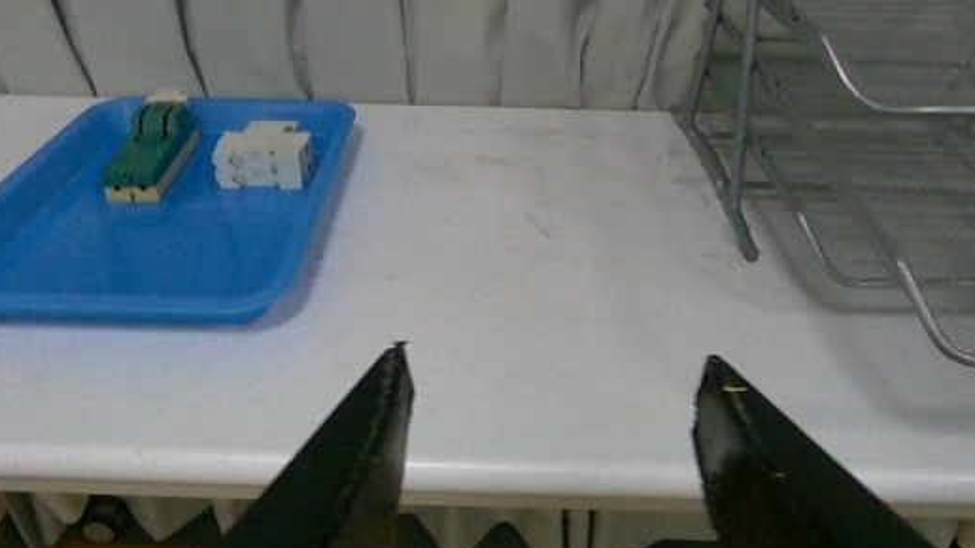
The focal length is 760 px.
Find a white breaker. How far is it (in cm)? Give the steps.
Position in the image: (261, 157)
Opposite edges: (212, 154), (310, 154)
Size in the image = 310 − 212 = 98 px
True size ≈ 8.2 cm
Distance = focal length × true size / size in the image = 760 × 8.2 / 98 = 63.6 cm
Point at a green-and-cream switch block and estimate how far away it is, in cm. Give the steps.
Position in the image: (150, 142)
Opposite edges: (124, 140), (180, 167)
Size in the image = √((180 − 124)² + (167 − 140)²) = 62 px
True size ≈ 5.7 cm
Distance = focal length × true size / size in the image = 760 × 5.7 / 62 = 69.9 cm
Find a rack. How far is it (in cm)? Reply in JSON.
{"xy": [745, 68], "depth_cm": 58.5}
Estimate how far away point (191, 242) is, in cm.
58.4
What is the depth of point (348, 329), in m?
0.50
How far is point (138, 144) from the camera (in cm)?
66.7
